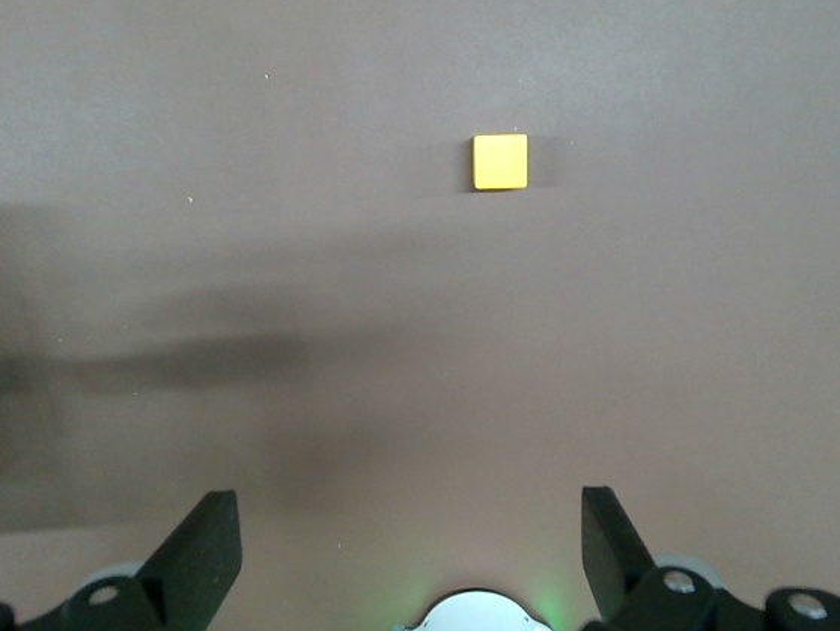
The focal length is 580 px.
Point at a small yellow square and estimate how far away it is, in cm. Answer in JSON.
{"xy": [500, 155], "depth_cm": 57.6}
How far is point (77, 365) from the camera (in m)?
0.66
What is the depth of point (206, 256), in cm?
62.7
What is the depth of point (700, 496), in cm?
68.0
